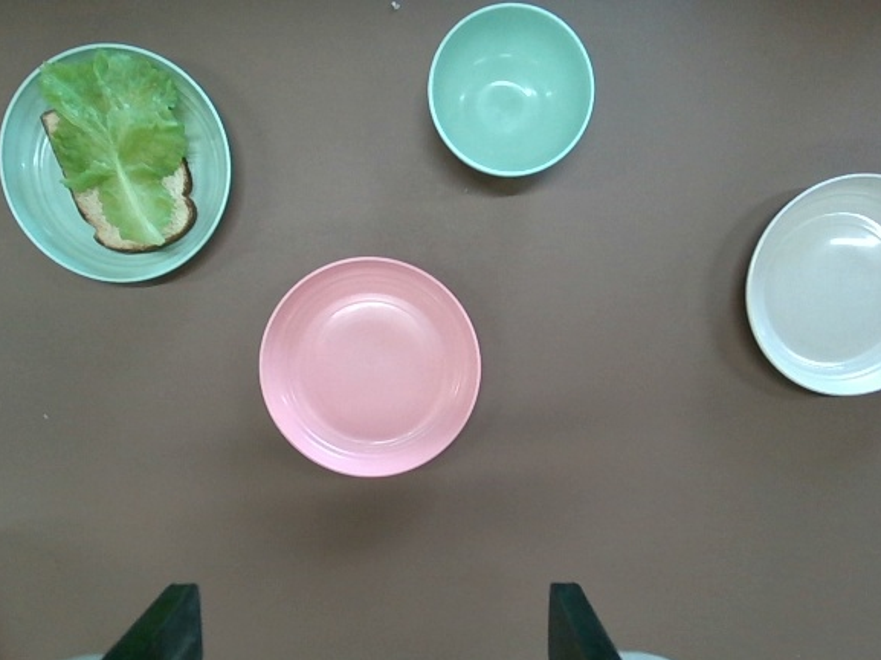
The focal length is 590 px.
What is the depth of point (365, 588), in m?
0.576
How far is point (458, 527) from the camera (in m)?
0.569
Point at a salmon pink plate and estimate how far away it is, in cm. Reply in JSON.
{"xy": [371, 365], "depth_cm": 55.0}
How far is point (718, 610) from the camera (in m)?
0.579
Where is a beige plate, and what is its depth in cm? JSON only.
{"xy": [832, 281], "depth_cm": 53.4}
